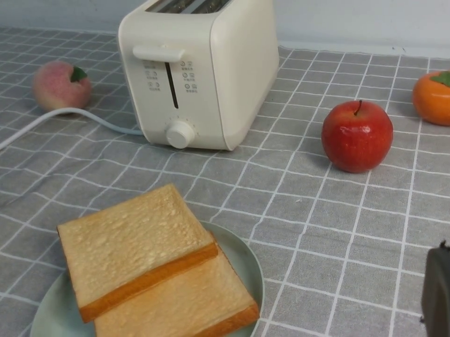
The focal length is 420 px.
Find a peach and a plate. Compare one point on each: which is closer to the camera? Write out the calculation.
Peach: pixel (61, 81), depth ≈ 60.5 cm
Plate: pixel (57, 319), depth ≈ 35.6 cm
Comparison: 35.6 < 60.5
Closer: plate
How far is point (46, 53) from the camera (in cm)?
84.8
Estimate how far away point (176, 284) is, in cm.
35.5
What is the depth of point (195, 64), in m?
0.45
